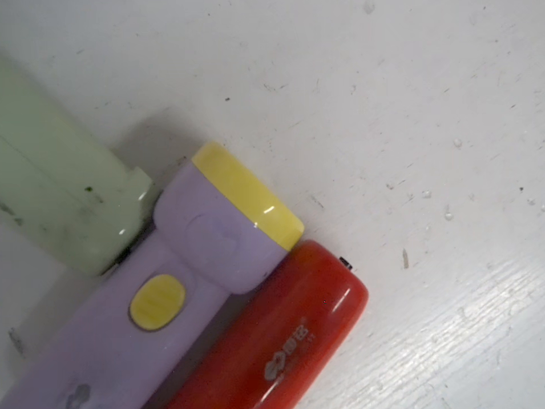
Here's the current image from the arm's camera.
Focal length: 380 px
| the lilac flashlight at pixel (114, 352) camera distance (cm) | 12.4 |
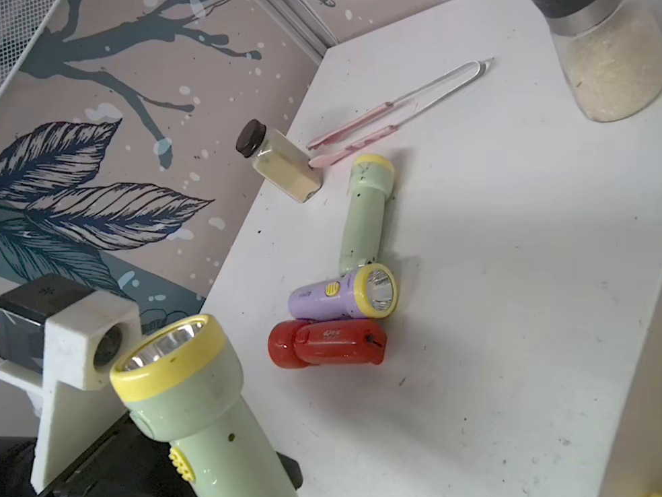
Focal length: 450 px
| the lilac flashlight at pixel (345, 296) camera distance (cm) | 39.8 |
